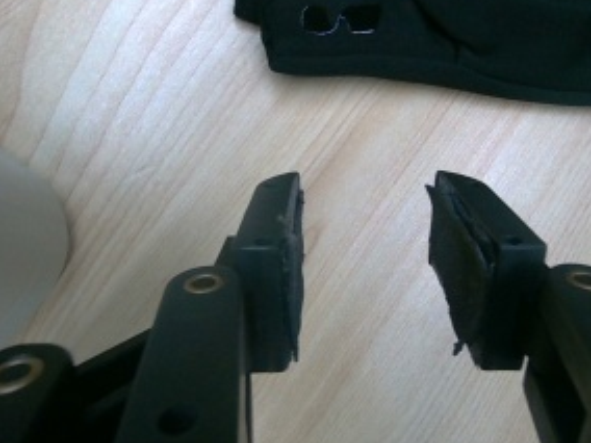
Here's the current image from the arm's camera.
(1) The spot at (284,219) is how far from the camera? Give it in cm.
Solution: 9.0 cm
(2) Say the depth of the spot at (13,269). Give it in cm.
Solution: 12.8 cm
(3) does the spot at (508,302) sit closer to the lens than the spot at (13,13) does
Reply YES or NO.
Solution: YES
(4) How far does the camera sit from the spot at (571,296)? Give it in cm.
Solution: 6.8 cm
(5) How far would I have to move to get from the spot at (508,302) to the spot at (571,296) in a straight line? Give it in cm.
Solution: 1.2 cm
(6) need distance the spot at (13,269) to the spot at (284,219)
Give it in cm.
Solution: 8.3 cm
(7) If I'm looking through this camera, how far away is the spot at (342,267)? Give it in cm.
Solution: 17.1 cm
